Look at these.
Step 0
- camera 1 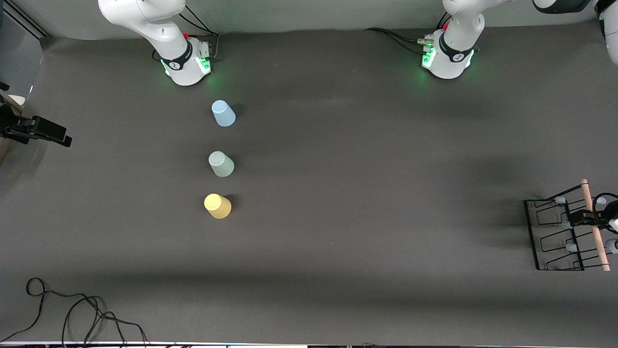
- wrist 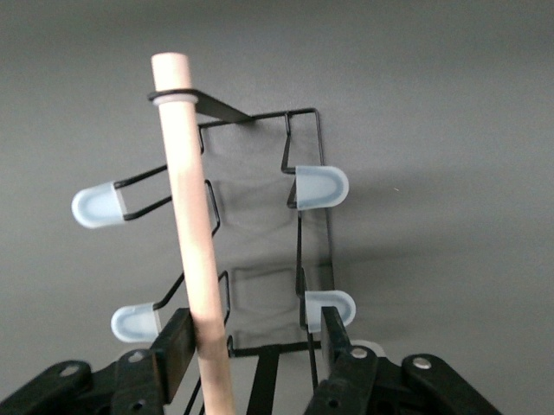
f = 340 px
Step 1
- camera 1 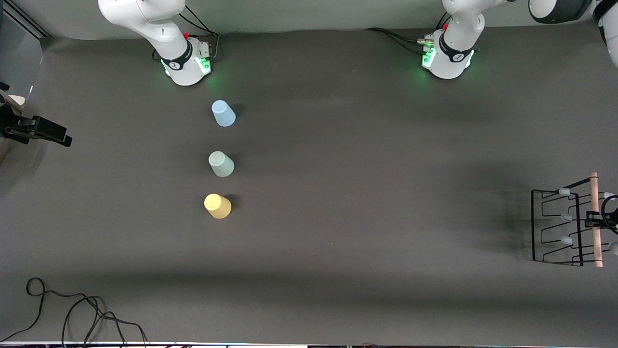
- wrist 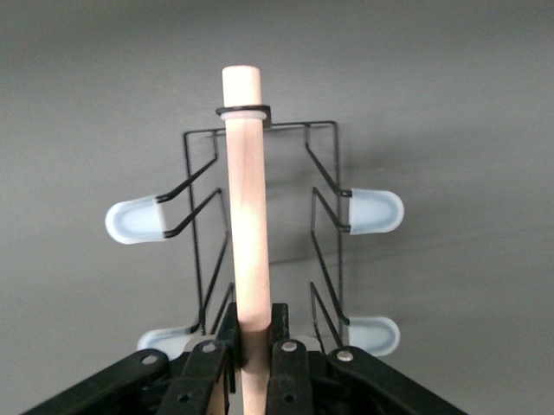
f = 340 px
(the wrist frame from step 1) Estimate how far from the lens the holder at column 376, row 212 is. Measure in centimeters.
14.4 centimetres
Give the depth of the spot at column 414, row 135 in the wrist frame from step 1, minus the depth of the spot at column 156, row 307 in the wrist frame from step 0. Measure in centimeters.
14.8 centimetres
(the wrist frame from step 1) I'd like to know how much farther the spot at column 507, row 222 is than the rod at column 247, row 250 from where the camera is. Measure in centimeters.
20.3 centimetres
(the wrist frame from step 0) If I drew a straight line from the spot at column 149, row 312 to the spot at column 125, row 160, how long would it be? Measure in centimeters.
19.5 centimetres
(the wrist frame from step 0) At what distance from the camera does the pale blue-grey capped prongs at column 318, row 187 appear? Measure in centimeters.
15.6 centimetres
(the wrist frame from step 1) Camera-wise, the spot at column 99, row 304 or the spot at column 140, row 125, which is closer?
the spot at column 140, row 125
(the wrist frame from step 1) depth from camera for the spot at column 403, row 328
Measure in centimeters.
36.6 centimetres
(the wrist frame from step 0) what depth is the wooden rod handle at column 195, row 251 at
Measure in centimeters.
13.8 centimetres
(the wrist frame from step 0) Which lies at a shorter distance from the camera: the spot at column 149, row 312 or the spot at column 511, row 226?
the spot at column 149, row 312
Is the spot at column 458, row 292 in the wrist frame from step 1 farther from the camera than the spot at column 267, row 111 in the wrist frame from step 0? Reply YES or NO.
YES
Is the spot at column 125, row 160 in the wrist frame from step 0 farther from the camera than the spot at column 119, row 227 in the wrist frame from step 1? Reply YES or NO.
YES
